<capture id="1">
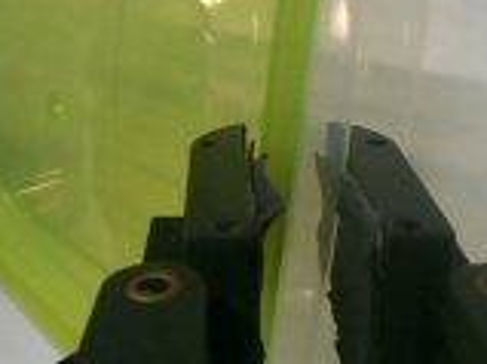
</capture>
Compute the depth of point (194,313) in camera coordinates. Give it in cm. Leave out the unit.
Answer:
6.7
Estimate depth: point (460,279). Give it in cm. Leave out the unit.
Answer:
7.3
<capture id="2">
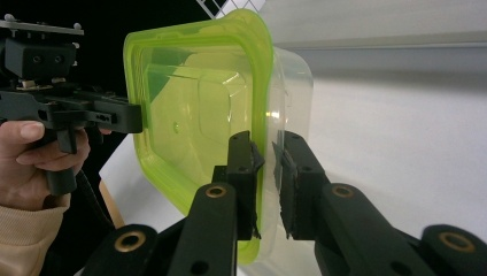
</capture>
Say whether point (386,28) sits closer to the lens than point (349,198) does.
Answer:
no
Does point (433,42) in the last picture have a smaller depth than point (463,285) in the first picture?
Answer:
no
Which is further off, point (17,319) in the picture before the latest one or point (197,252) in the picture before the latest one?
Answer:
point (17,319) in the picture before the latest one
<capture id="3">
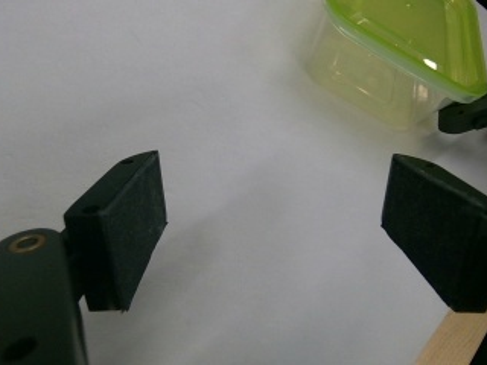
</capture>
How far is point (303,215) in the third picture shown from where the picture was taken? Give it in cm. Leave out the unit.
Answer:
16.4
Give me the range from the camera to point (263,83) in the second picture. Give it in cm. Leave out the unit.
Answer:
9.1
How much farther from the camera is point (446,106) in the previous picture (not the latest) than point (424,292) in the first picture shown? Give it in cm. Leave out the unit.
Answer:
9.1
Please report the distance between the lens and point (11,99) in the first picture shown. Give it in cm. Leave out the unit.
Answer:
19.7
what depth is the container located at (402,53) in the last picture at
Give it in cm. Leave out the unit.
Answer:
17.3
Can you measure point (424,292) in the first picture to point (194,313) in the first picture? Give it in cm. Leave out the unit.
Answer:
2.8
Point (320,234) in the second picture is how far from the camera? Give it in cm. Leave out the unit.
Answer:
7.3
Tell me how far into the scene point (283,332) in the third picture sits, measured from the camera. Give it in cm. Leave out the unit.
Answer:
13.0
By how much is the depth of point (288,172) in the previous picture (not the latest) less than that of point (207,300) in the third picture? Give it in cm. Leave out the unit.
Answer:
4.1
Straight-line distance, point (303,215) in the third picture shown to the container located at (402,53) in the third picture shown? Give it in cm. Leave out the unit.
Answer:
10.2
